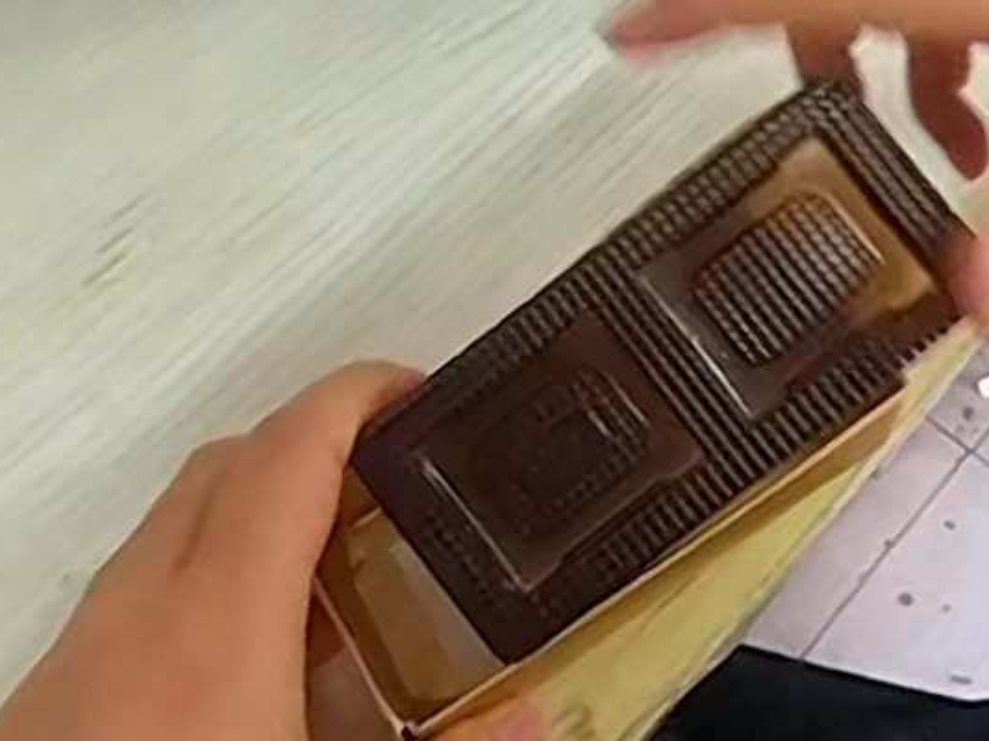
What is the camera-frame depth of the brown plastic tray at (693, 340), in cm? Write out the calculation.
Edge pixels: (422, 565), (923, 175)
Real size across the view ≈ 11.2 cm
Apparent size = sqrt((923 - 422)^2 + (565 - 175)^2) = 635 px
Focal length ≈ 1230 px
Distance = focal length * real size / apparent size = 1230 * 11.2 / 635 = 21.7 cm
